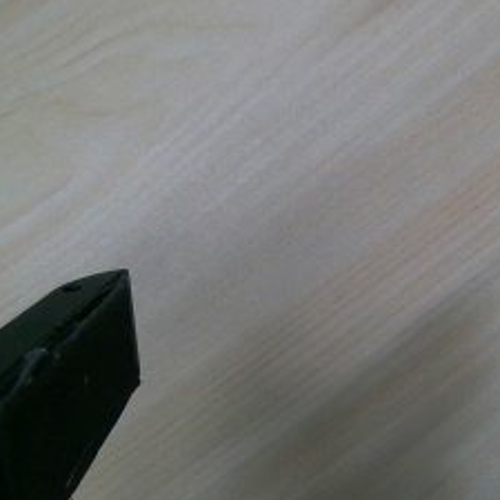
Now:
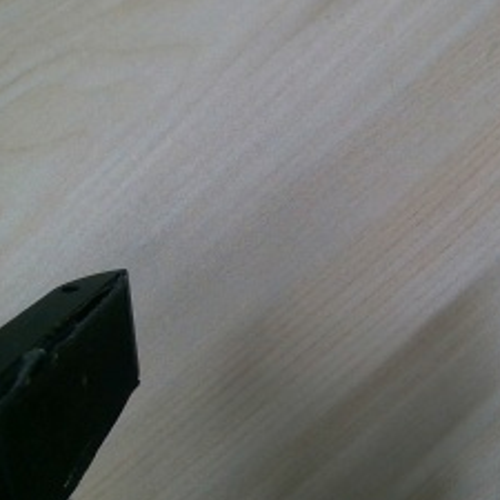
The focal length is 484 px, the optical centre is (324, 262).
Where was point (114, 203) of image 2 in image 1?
[183, 170]
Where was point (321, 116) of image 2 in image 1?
[386, 100]
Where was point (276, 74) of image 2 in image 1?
[346, 57]
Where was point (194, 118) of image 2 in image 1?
[264, 94]
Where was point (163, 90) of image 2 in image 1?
[236, 65]
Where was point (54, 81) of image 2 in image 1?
[132, 50]
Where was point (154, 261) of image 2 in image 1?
[218, 227]
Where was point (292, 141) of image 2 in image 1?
[357, 121]
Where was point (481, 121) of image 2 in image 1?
out of view
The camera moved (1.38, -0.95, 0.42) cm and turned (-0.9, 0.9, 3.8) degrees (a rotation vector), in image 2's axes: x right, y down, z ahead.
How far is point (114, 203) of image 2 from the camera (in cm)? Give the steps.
Same point in image 1: (183, 170)
Lens distortion: small
Corrected for the turn = (183, 170) rotated by (0.9, -0.9, -3.8) degrees = (168, 172)
Disparity in x = 168 - 114 = 54 px
Pixels from centre = 168 - 324 = -156 px
Depth = (focal length * move right - pixels from centre * move ahead) / disparity = (484 * 1.38 - (-156) * 0.42) / 54 = (667.92 - (-65.52)) / 54 = 733.44 / 54 = 13.6 cm
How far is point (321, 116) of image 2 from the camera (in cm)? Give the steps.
Same point in image 1: (386, 100)
Lens distortion: small
Corrected for the turn = (386, 100) rotated by (0.9, -0.9, -3.8) degrees = (367, 88)
Disparity in x = 367 - 321 = 46 px
Pixels from centre = 367 - 324 = 43 px
Depth = (focal length * move right - pixels from centre * move ahead) / disparity = (484 * 1.38 - 43 * 0.42) / 46 = (667.92 - 18.06) / 46 = 649.86 / 46 = 14.1 cm
